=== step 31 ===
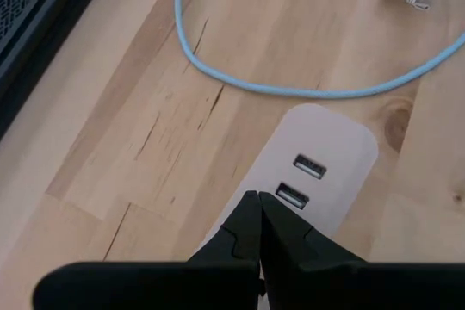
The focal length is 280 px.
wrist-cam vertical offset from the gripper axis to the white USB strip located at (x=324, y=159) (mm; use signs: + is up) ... 7
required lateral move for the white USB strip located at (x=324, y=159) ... right
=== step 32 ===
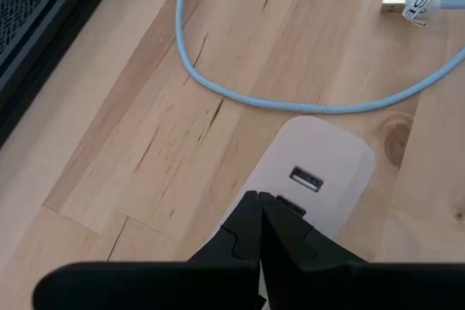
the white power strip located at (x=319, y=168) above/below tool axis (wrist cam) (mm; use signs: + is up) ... 3
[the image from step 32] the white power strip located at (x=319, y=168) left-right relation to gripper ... right
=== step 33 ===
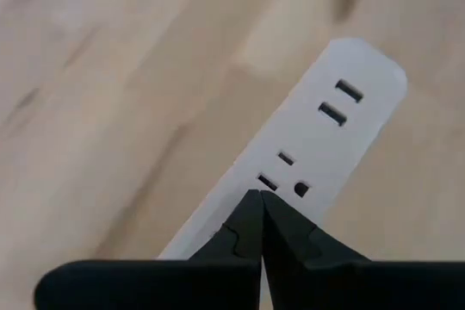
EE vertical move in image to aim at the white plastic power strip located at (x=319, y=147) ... up
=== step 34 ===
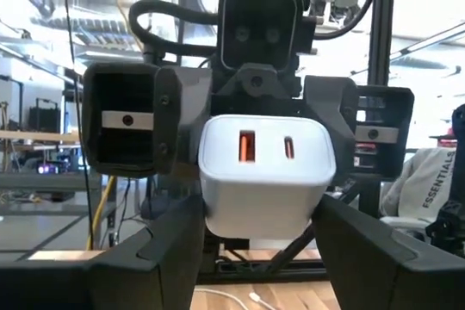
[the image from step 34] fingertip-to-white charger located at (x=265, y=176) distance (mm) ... 30
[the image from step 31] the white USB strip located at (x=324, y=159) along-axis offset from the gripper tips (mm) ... 33
